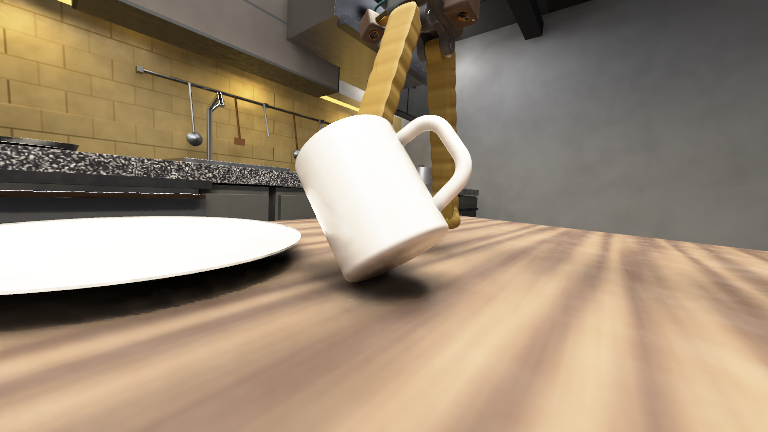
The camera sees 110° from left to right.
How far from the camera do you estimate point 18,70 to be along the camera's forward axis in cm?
161.2

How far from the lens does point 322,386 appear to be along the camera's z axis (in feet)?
0.314

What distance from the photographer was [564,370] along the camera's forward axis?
0.371 ft

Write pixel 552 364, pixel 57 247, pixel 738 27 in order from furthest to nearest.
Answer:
pixel 738 27 → pixel 57 247 → pixel 552 364

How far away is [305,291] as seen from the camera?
0.588ft

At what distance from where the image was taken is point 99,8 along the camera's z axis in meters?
1.649

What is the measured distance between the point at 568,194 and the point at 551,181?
25.4 cm

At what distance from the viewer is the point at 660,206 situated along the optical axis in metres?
2.906

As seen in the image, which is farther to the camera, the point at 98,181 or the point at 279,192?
the point at 279,192

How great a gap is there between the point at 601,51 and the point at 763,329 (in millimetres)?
4263

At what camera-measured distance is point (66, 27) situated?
1.732 meters

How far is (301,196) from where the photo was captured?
1.576 metres

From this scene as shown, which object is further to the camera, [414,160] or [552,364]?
[414,160]

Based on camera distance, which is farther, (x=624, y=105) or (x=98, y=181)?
(x=624, y=105)

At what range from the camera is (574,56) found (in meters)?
3.317

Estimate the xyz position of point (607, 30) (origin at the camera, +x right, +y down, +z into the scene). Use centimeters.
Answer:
(256.6, -213.0, 311.7)

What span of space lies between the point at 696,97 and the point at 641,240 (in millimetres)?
3625

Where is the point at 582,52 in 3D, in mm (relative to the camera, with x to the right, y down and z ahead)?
(2389, -1968, 3267)

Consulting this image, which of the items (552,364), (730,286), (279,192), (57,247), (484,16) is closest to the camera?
(552,364)

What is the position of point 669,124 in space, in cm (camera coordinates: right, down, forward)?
(298.6, -95.7, 284.0)

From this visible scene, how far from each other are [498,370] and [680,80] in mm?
4260

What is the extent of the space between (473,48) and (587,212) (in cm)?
282.8

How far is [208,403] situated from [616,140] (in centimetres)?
416.6
